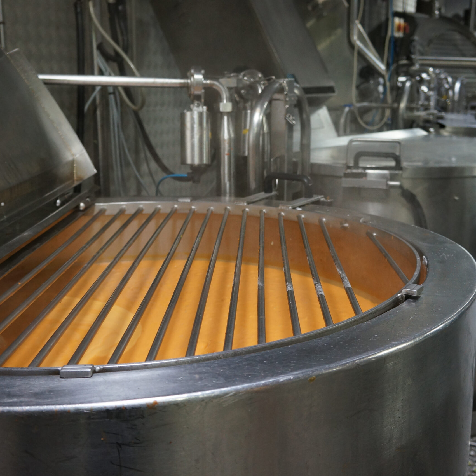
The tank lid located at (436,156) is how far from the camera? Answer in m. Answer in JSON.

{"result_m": 3.264}

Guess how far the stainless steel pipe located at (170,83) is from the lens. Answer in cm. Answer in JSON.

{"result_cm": 266.0}

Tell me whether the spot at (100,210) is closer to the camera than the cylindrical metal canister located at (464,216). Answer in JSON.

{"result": true}

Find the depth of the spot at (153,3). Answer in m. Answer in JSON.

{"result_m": 3.731}

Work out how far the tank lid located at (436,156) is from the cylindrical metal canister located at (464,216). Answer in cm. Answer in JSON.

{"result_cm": 32.2}

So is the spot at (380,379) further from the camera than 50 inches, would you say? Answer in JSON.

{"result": true}

